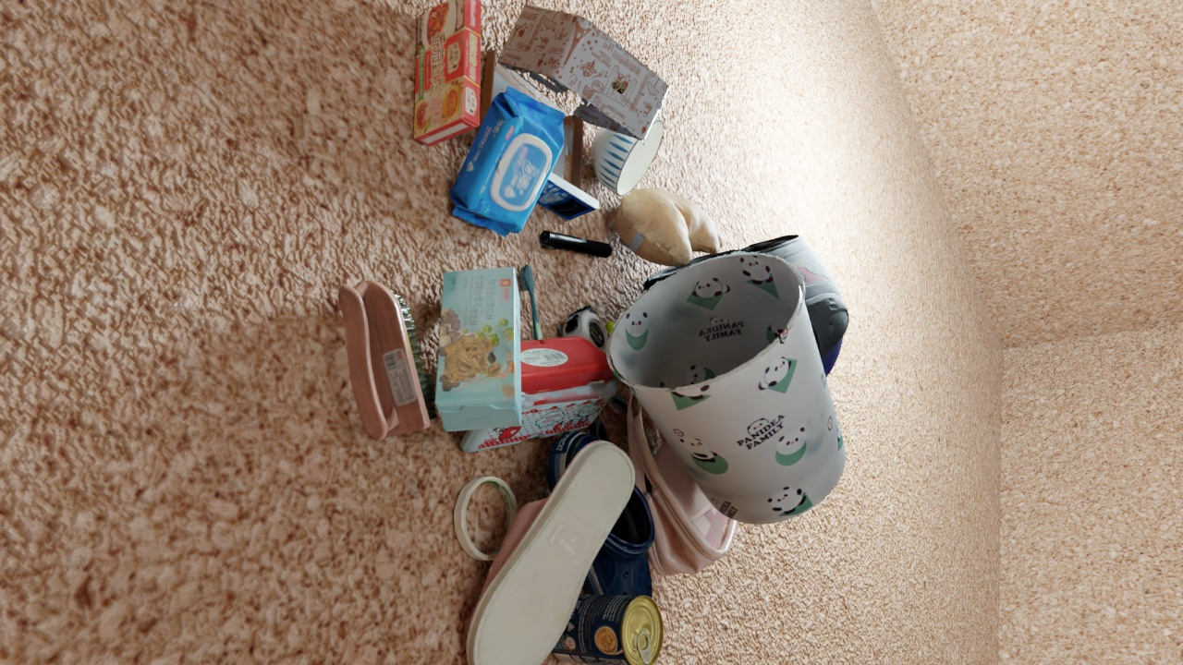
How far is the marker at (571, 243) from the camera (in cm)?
109.4
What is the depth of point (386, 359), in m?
0.744
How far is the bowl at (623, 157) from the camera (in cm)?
116.0
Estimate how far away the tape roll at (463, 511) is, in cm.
88.3
